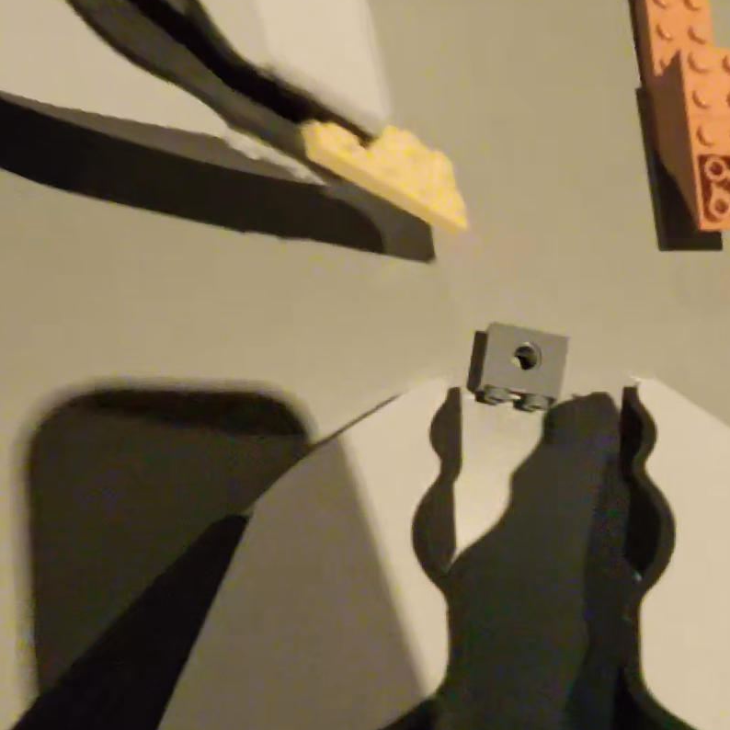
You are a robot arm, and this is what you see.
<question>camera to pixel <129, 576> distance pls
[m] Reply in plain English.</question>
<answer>Pixel <129, 576> has a depth from the camera of 0.141 meters.</answer>
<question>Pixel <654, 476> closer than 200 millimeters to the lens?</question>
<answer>yes</answer>
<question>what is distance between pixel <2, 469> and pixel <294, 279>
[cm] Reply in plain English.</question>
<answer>The distance separating pixel <2, 469> and pixel <294, 279> is roughly 6.1 centimeters.</answer>
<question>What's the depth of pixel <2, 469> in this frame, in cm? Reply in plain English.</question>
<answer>Looking through the camera, pixel <2, 469> is about 14.7 centimeters away.</answer>
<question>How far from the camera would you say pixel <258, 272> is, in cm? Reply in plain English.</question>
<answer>Pixel <258, 272> lies at roughly 15.8 centimeters from the camera.</answer>
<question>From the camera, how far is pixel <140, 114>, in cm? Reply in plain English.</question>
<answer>From the viewpoint of this photo, pixel <140, 114> is 11.9 centimeters away.</answer>
